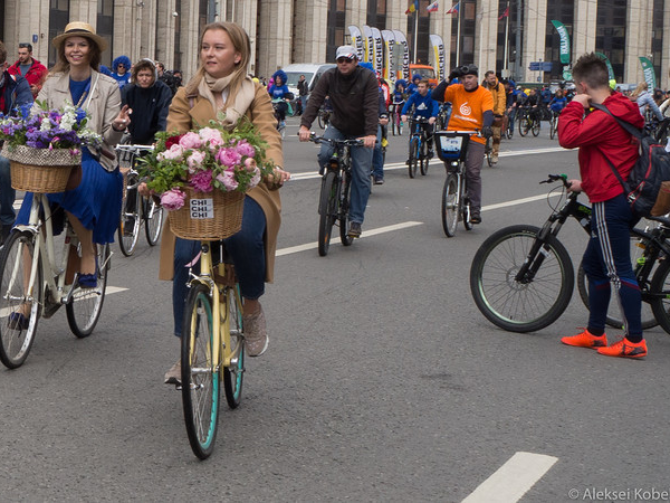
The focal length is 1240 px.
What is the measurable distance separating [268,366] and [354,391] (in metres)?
0.71

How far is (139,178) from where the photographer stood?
4.98 m

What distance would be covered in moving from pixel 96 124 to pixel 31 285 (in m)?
1.15

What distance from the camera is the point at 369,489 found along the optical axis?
182 inches

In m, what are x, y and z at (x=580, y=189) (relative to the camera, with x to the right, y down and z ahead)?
(1.45, -0.37, 7.28)

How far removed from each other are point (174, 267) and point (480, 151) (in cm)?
855

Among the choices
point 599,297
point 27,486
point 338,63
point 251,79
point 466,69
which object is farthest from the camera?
point 466,69

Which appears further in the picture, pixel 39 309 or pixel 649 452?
pixel 39 309

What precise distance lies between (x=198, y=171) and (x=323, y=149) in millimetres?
6874

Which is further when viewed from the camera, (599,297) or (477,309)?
(477,309)

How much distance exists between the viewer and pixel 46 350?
22.3ft

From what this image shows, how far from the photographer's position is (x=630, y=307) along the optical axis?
715 centimetres

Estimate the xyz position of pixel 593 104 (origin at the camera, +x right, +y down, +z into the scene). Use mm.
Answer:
(1488, -846, 7091)

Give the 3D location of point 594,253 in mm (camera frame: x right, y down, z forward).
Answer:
(1561, 10, 7406)

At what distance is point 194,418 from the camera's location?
468cm

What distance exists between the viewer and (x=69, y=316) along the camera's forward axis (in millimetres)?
7031

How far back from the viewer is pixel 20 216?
21.4 feet

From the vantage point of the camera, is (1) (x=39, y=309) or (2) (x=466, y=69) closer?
(1) (x=39, y=309)

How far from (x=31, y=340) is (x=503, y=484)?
111 inches

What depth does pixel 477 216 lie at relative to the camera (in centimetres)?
1341

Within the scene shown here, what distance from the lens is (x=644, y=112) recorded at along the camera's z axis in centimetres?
3499

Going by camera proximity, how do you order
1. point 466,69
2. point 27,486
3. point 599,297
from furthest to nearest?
1. point 466,69
2. point 599,297
3. point 27,486

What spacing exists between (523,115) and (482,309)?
35.4 metres
